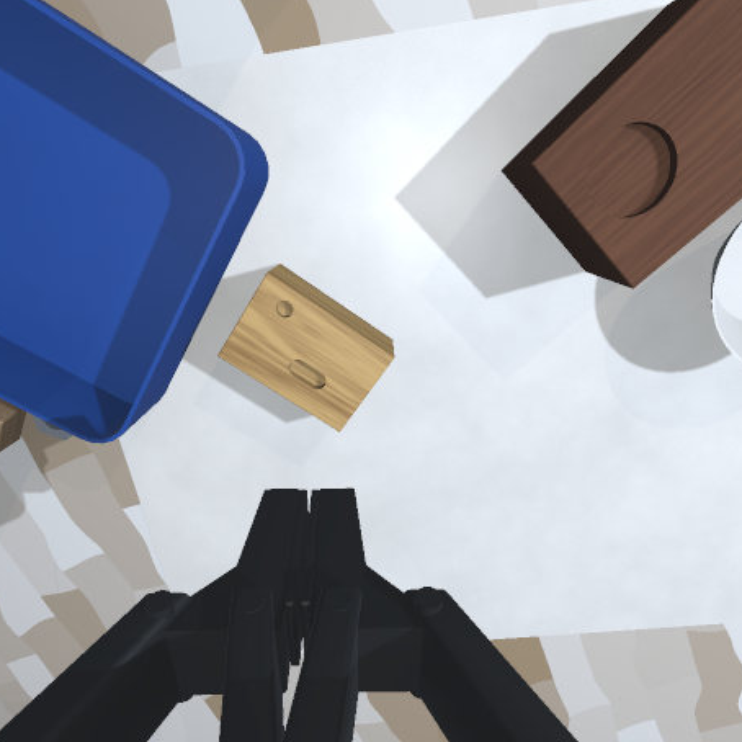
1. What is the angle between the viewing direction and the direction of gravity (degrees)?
18
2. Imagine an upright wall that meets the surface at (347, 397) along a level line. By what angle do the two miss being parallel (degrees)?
90
